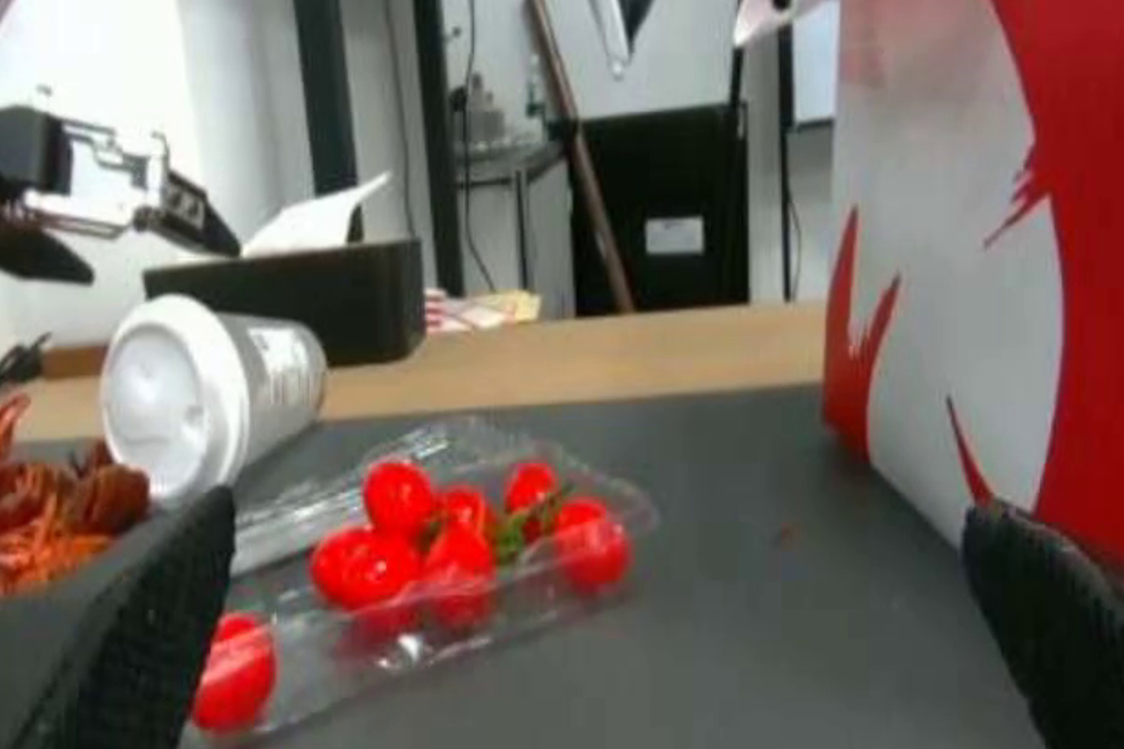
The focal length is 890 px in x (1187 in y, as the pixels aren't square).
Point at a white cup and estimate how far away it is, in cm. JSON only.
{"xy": [204, 389], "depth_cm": 47.3}
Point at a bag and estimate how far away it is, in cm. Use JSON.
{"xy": [1113, 288], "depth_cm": 23.8}
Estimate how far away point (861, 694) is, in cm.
29.3
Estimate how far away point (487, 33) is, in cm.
280.0
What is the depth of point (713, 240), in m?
2.738
